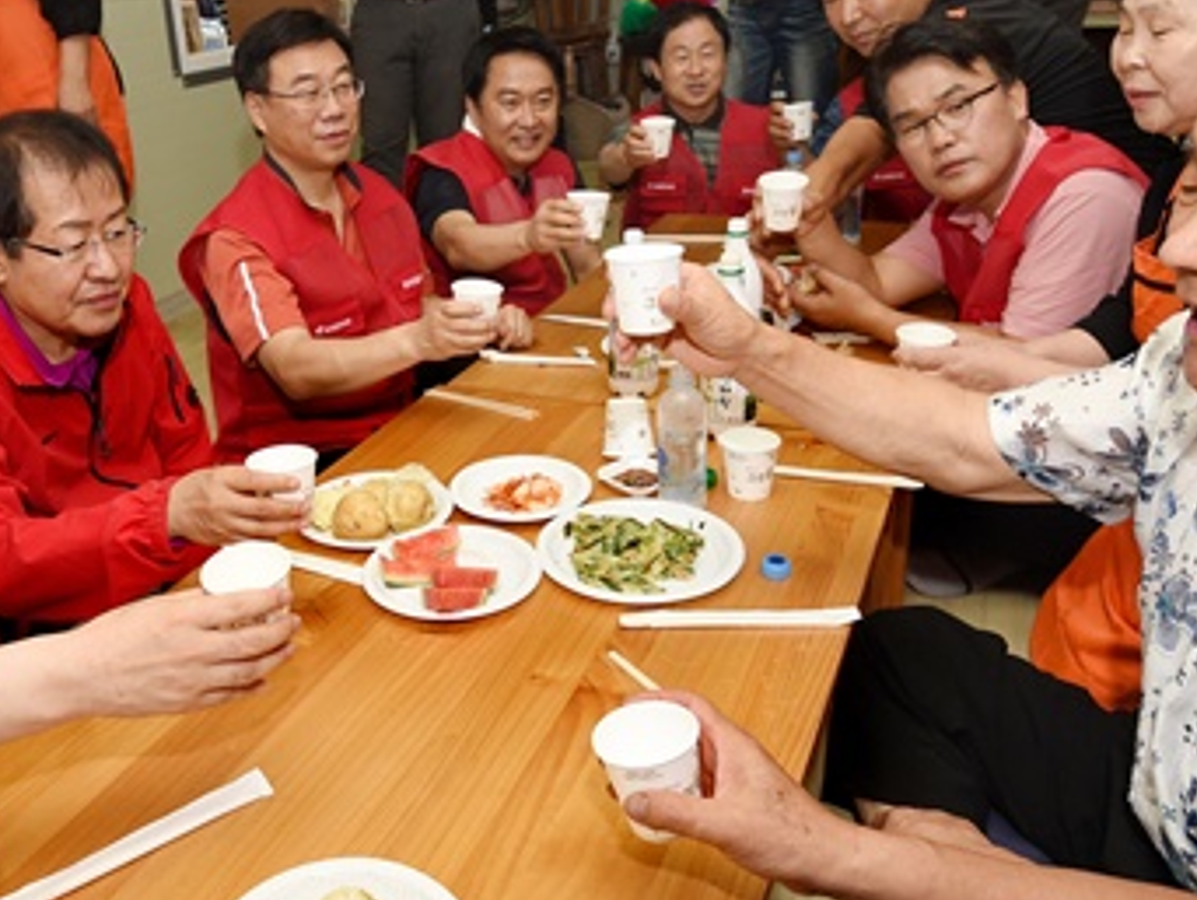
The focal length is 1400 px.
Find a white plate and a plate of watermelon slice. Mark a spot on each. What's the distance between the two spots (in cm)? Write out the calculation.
White plate: at (680, 516), depth ≈ 147.5 cm
Plate of watermelon slice: at (453, 572), depth ≈ 134.8 cm
Offset in the image plane ≈ 24.3 cm
Depth offset = 147.5 - 134.8 = 12.7 cm
Straight-line distance = √(offset in the image plane² + depth offset²) = √(24.3² + 12.7²) = 27.4 cm
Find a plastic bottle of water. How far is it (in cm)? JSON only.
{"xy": [684, 442], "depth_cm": 154.4}
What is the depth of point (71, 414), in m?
1.730
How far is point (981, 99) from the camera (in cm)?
203.7
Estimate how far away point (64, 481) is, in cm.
173.4
